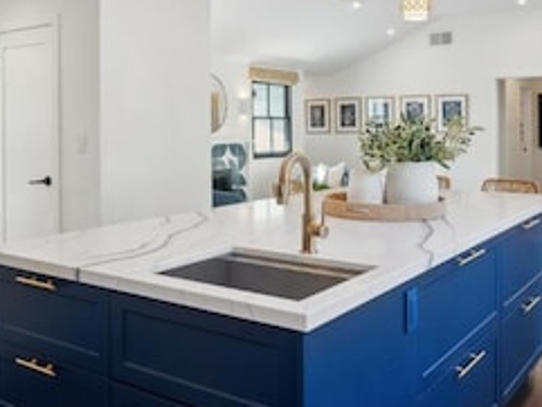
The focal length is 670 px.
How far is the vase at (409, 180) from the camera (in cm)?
278.5
